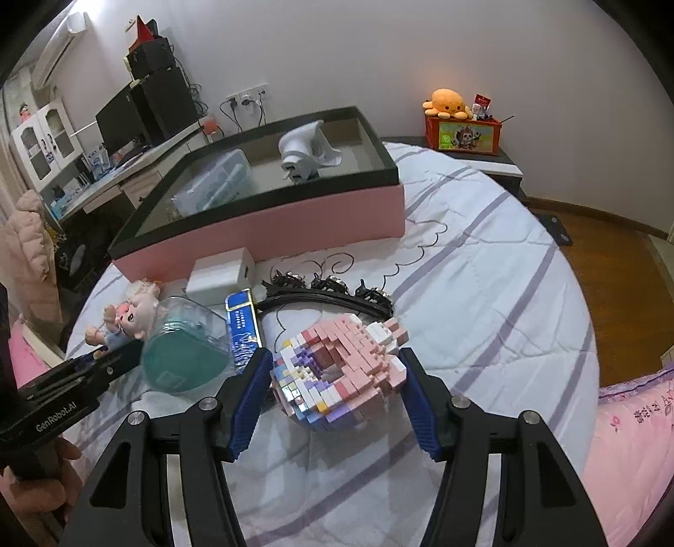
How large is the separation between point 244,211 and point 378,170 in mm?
98

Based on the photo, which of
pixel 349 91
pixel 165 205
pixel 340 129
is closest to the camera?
pixel 165 205

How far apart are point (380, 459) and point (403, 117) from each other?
1.33 metres

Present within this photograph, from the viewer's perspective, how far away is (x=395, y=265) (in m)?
0.18

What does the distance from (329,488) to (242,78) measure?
1490 mm

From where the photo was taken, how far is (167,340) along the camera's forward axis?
0.12m

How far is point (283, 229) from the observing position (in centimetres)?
18.7

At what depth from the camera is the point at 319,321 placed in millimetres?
162

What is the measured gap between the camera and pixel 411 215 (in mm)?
208

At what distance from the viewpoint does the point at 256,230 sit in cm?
18.6

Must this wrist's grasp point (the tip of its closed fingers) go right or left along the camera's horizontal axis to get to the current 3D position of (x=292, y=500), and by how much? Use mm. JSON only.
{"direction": "left", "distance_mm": 21}

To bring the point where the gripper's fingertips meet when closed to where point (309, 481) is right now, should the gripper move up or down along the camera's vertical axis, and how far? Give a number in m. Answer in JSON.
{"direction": "down", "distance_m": 0.059}

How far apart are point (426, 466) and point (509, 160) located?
3.999 feet

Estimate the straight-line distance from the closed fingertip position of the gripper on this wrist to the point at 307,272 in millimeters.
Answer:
81

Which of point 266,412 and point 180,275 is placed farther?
point 180,275

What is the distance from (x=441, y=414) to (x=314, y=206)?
0.495 feet

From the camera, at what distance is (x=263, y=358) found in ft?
0.34

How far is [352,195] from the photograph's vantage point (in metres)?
0.17

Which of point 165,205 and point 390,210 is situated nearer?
point 390,210

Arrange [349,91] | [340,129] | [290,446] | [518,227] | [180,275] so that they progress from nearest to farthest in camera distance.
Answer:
[290,446], [518,227], [180,275], [340,129], [349,91]

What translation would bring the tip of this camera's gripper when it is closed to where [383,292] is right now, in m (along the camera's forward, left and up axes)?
(0.033, -0.031, 0.034)

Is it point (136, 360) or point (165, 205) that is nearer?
point (136, 360)

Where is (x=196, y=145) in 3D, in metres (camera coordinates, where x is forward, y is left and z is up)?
(1.029, 0.685, 0.720)

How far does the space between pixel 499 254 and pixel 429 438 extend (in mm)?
154

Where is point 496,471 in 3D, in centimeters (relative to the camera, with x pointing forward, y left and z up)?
(8.3, -7.9, -8.9)

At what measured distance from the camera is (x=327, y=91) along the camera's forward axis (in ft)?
3.19

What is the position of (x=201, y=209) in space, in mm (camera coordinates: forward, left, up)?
(209, 120, 73)
